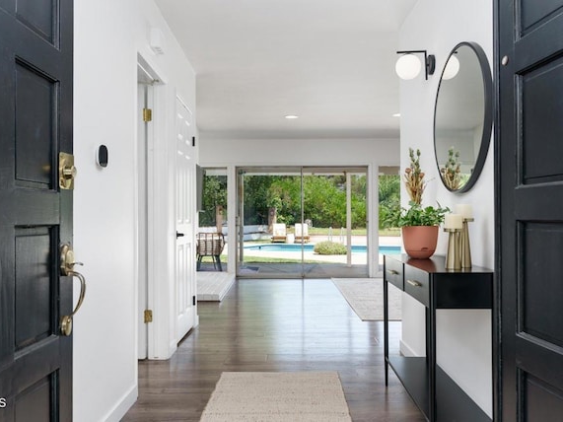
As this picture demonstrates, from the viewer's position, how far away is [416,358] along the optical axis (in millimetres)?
3016

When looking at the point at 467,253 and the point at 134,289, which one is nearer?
the point at 467,253

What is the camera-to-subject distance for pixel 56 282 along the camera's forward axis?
1242 mm

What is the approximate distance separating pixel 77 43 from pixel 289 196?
6.87 meters

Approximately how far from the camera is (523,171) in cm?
132

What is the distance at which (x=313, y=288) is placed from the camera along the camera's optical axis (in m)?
7.29

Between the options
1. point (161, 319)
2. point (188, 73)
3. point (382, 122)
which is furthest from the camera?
point (382, 122)

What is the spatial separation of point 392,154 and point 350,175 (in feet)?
2.78

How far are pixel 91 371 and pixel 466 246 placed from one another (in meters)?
1.82

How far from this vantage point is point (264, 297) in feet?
21.1

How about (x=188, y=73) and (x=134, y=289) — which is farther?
(x=188, y=73)

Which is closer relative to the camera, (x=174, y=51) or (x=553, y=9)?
(x=553, y=9)

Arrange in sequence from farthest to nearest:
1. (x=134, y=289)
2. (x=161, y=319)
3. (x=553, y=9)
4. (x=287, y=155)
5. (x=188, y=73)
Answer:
1. (x=287, y=155)
2. (x=188, y=73)
3. (x=161, y=319)
4. (x=134, y=289)
5. (x=553, y=9)

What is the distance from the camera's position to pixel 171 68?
12.3 ft

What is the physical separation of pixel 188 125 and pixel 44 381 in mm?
3577

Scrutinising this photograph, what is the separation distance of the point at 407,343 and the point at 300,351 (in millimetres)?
830

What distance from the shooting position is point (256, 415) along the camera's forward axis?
2513 mm

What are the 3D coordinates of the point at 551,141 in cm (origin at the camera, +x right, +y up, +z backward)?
(68, 18, -120)

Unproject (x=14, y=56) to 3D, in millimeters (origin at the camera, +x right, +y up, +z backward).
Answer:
(-580, 335, -1025)

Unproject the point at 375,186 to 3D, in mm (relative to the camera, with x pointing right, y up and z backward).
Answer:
(1711, 441, -8665)

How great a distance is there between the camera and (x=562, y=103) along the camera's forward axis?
1153mm

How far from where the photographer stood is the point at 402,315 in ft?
12.2

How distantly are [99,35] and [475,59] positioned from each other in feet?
6.00
